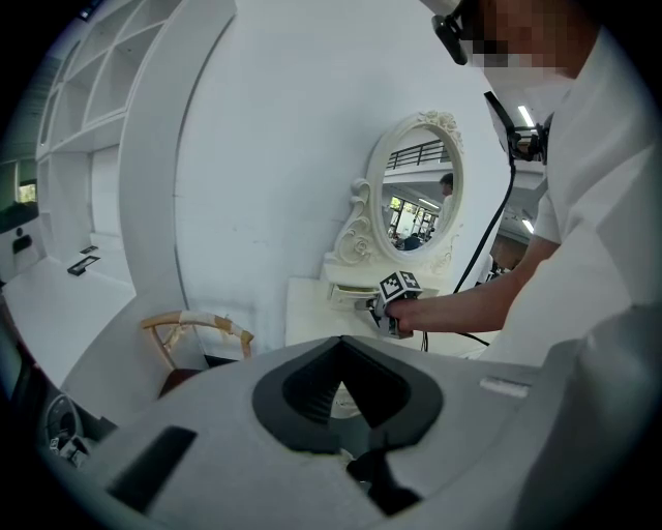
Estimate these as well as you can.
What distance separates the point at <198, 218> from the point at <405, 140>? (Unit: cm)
93.5cm

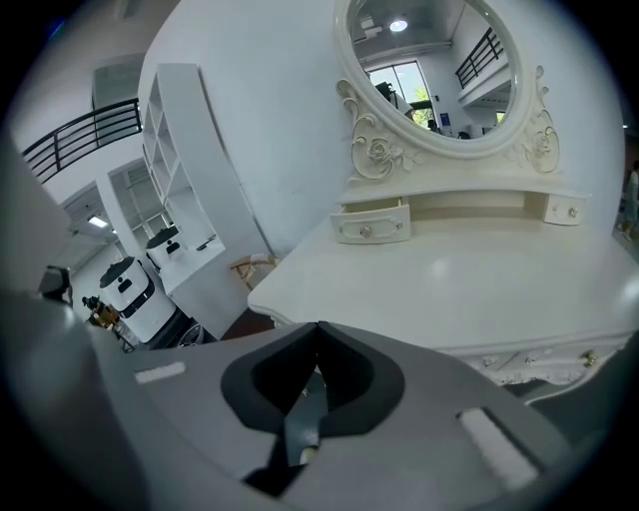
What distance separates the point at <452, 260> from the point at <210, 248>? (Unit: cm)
121.2cm

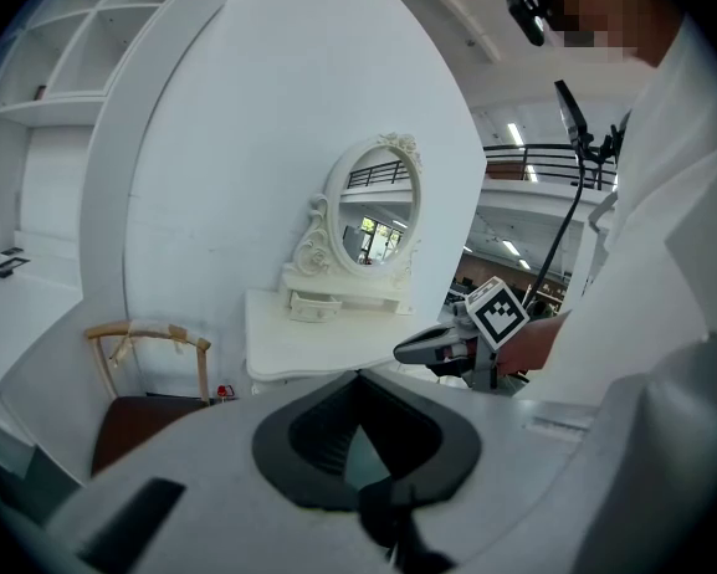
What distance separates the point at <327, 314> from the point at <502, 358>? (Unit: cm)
56.1cm

